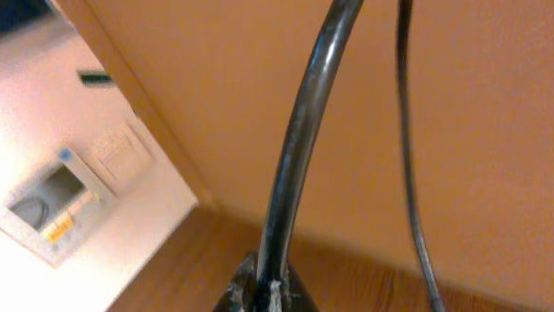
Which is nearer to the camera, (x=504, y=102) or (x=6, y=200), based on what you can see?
(x=504, y=102)

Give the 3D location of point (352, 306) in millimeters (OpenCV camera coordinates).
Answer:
(101, 201, 413)

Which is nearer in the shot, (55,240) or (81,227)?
(55,240)

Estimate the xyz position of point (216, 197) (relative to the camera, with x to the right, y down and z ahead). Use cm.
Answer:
(-12.1, 8.3, 61.5)

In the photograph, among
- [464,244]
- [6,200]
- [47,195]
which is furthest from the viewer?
[47,195]

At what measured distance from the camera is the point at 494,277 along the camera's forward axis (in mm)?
360

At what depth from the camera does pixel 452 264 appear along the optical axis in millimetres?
382

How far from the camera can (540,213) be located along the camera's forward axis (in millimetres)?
279

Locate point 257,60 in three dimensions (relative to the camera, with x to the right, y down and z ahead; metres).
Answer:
(-0.021, -0.101, 0.330)

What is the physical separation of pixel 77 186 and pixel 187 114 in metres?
0.190

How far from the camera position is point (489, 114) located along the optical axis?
24.6cm

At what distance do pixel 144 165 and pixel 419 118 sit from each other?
1.460ft

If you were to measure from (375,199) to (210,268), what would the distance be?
1.006ft

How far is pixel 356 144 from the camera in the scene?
33.4 cm

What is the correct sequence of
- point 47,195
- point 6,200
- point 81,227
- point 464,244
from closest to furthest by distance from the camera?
point 464,244
point 6,200
point 47,195
point 81,227

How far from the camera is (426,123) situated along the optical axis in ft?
0.915

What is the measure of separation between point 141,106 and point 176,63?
13.9 centimetres

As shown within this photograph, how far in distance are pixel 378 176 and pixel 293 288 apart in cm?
30.0

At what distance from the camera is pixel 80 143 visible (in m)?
0.442

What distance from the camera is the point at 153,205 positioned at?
565 millimetres

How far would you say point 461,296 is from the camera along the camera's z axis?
38.9cm

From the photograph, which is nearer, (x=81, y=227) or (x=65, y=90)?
(x=65, y=90)

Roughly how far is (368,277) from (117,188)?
41.1 cm
